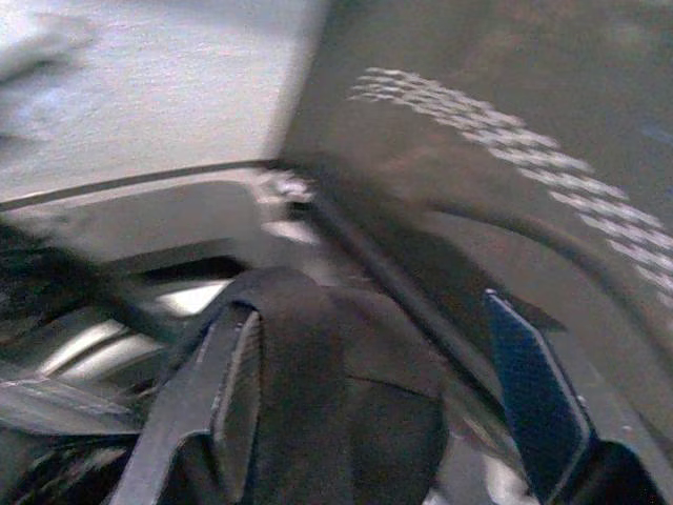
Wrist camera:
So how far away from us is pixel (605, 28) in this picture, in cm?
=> 21.2
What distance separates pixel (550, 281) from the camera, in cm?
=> 25.5
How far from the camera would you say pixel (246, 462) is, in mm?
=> 81
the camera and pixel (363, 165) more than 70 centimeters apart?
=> No.
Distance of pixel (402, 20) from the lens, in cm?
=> 29.1
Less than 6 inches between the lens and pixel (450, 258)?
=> No.
